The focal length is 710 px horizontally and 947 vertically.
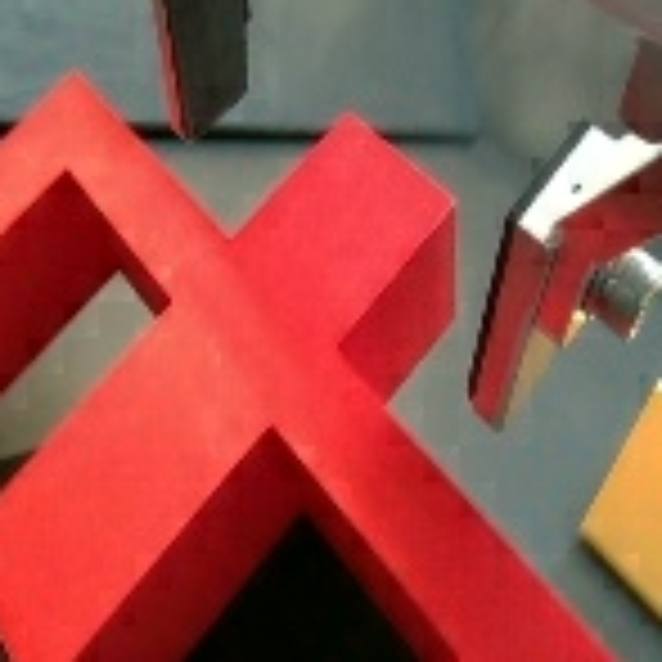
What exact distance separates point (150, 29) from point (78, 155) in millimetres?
209

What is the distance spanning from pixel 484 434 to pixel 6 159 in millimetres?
190

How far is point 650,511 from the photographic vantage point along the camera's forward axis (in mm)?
234

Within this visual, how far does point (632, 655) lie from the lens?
0.22 metres

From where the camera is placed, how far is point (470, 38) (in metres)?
0.58

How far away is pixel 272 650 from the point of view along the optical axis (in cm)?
16.3

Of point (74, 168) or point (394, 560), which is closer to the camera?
point (394, 560)

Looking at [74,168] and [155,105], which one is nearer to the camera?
[74,168]

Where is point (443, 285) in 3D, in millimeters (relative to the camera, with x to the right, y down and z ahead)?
(23, -7, 148)

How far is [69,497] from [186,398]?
25mm

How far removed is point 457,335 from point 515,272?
0.22 metres

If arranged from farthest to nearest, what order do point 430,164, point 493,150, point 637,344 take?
1. point 493,150
2. point 430,164
3. point 637,344

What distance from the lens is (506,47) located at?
56.1 centimetres

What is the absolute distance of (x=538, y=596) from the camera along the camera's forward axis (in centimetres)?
10.2

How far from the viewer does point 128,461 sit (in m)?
0.12

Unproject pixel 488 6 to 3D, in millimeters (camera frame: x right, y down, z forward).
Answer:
(123, -191, 565)

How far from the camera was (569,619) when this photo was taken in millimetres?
100

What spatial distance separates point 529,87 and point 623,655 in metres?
0.40

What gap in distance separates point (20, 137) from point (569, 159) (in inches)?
4.84

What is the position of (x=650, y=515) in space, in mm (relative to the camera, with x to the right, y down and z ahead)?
(106, 46, 234)

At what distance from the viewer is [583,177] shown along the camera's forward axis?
10.5 centimetres

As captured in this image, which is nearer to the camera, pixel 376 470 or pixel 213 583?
pixel 376 470

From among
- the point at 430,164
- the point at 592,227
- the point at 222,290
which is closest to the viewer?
the point at 592,227
